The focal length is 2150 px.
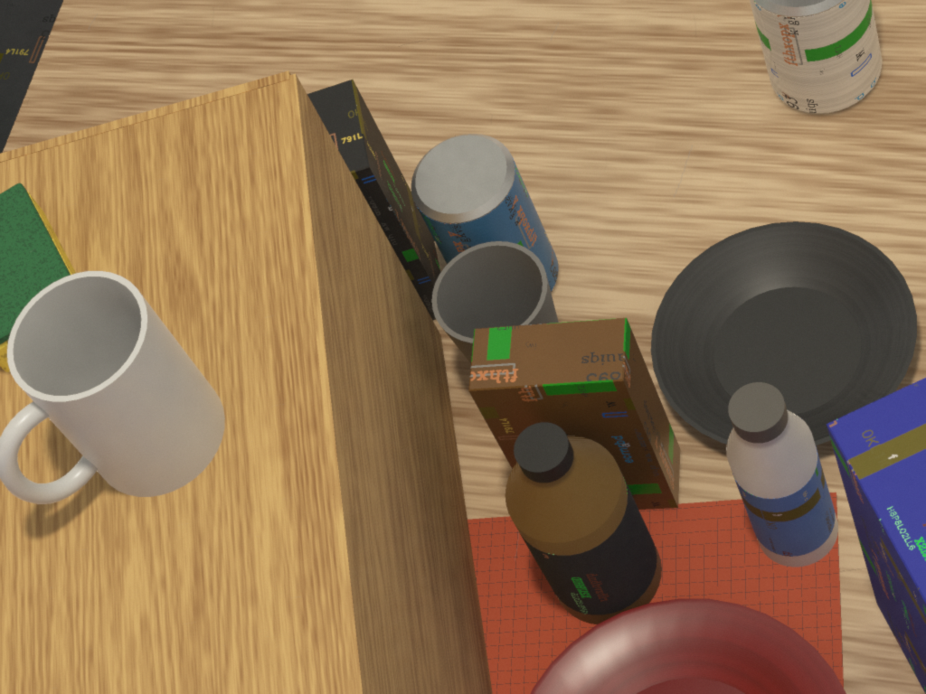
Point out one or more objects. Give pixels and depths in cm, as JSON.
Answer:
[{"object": "box", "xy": [579, 397], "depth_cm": 118.1}, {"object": "plate", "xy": [784, 326], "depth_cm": 133.3}]

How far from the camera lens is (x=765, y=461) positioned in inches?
45.40

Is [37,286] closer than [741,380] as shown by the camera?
Yes

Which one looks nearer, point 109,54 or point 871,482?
point 871,482

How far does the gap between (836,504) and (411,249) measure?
30.5cm

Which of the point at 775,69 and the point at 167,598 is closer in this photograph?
the point at 167,598

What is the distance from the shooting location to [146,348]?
3.226ft

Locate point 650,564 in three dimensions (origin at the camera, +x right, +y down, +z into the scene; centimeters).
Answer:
(10.9, 12.6, 124.7)

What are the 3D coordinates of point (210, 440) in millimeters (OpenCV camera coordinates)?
(-123, 46, 1050)

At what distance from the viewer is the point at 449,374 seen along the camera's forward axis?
1.388 m

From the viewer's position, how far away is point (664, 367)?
1321 millimetres

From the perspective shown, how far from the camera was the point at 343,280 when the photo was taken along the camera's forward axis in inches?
45.39

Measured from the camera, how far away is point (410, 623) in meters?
1.099

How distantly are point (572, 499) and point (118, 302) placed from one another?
28.1 cm

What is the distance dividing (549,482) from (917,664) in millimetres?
223

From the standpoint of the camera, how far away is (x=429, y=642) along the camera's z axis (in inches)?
44.64

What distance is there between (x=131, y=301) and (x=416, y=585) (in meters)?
0.231

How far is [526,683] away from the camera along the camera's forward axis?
1261 millimetres
